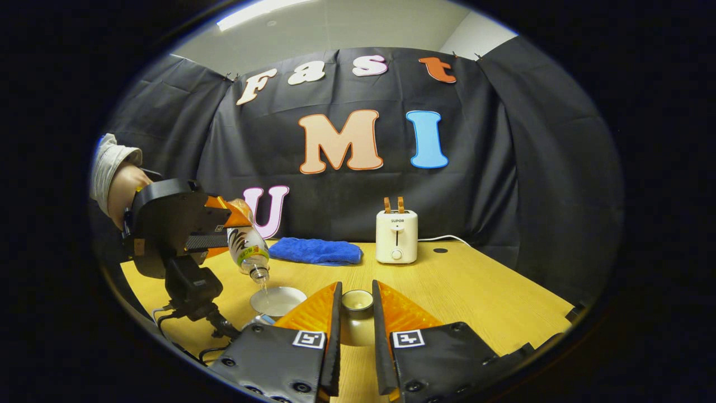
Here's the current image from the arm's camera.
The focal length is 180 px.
The segment joining the white toaster at (x=396, y=238) and the blue cloth at (x=315, y=249) has a length of twenty-nine centimetres.
To grasp the white toaster at (x=396, y=238), the gripper must open about twelve centimetres.
Measured from the camera, the farther of the white toaster at (x=396, y=238) and the blue cloth at (x=315, y=249) is the blue cloth.
